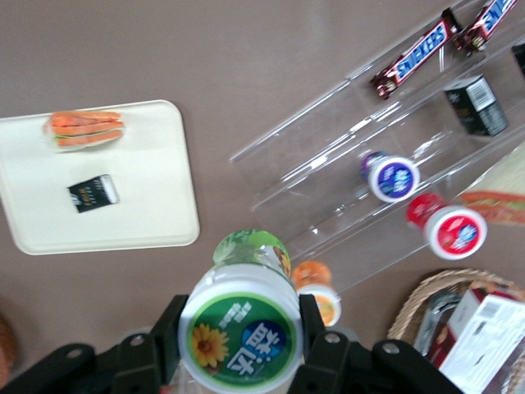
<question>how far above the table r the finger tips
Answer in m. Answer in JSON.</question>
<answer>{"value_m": 0.416}</answer>
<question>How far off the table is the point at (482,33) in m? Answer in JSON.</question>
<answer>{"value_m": 0.046}</answer>
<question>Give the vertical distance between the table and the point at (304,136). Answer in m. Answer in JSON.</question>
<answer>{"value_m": 0.000}</answer>
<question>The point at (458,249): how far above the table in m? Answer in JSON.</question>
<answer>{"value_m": 0.230}</answer>
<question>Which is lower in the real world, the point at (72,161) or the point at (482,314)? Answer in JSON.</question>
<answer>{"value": "point at (72,161)"}</answer>
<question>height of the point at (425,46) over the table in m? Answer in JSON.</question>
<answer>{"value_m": 0.049}</answer>
